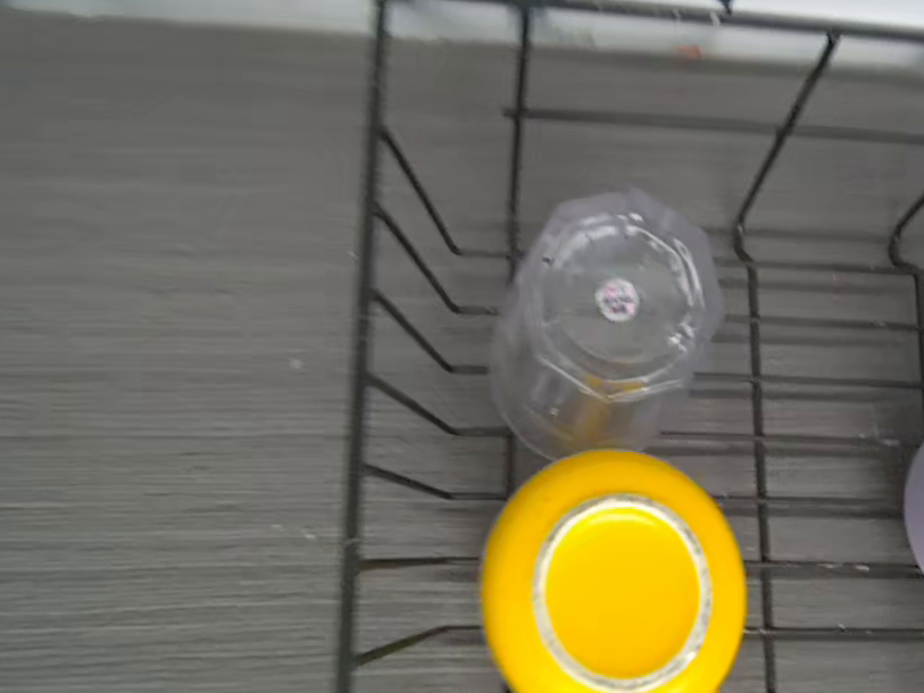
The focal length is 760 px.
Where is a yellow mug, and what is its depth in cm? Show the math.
Location: (615, 582)
Edge pixels: (492, 650), (745, 613)
Size in the image = sqrt((745 - 492)**2 + (650 - 613)**2) = 256 px
Real size ~ 7.2 cm
Depth = focal length * real size / size in the image = 760 * 7.2 / 256 = 21.4 cm
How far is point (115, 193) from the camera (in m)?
0.346
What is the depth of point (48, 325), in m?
0.329
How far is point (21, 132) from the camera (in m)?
0.346
